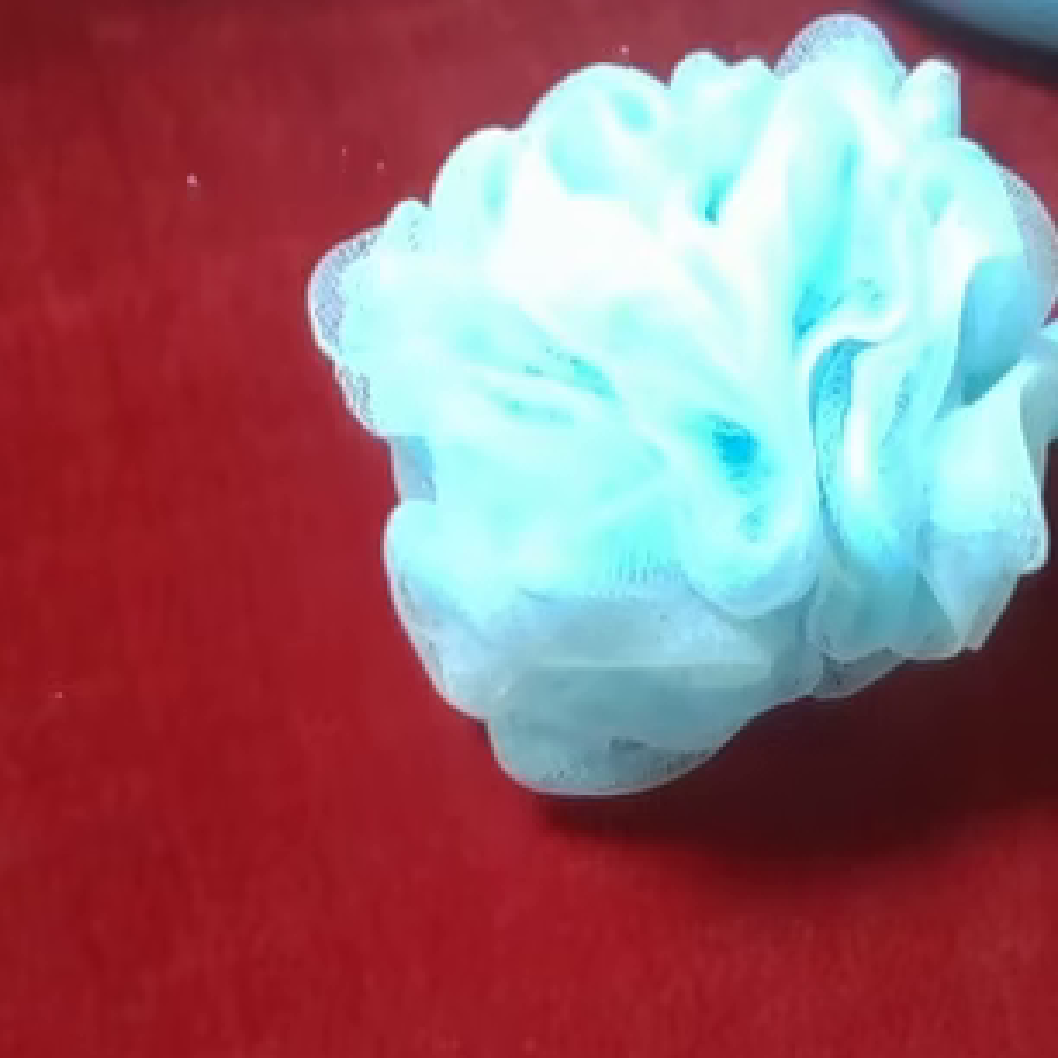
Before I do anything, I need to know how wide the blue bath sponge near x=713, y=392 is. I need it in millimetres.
About 126 millimetres.

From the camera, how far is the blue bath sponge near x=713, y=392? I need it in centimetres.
About 33.5 centimetres.

